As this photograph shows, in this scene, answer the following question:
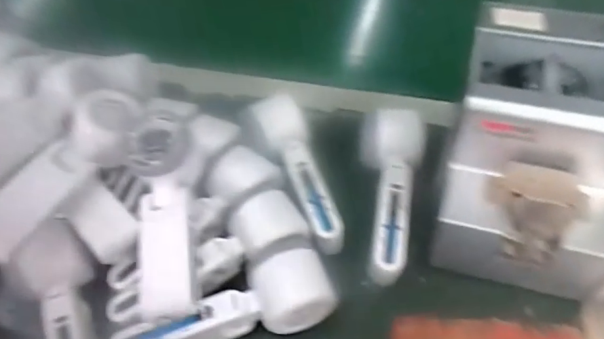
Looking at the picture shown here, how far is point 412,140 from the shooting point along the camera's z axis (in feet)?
1.419

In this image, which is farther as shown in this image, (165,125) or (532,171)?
(165,125)

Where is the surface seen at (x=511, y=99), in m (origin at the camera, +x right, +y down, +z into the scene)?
(0.145, -0.048, 0.337)

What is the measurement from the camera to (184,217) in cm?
38.2

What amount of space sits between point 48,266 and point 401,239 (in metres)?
0.278

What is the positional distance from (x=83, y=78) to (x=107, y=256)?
17.5 centimetres

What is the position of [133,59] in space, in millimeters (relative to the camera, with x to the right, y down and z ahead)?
(-175, -115, 508)

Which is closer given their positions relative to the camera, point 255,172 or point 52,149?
point 52,149

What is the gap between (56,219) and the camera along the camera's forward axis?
38.4 centimetres

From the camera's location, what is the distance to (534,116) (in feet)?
1.086

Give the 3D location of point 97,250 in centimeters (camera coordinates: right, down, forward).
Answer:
(-15.3, 6.1, 36.5)

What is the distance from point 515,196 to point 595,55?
134 mm

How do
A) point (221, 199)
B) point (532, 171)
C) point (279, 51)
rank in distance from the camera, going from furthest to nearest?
1. point (279, 51)
2. point (221, 199)
3. point (532, 171)

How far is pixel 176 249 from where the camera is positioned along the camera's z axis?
36.9 cm

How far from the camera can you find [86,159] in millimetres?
398

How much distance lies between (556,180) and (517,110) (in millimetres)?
56

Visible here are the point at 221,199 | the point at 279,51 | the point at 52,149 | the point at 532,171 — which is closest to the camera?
the point at 532,171

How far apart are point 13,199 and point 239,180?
17.6 centimetres

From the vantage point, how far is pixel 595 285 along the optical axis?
0.364 meters

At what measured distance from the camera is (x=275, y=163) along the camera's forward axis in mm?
447

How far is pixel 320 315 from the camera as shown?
1.238ft
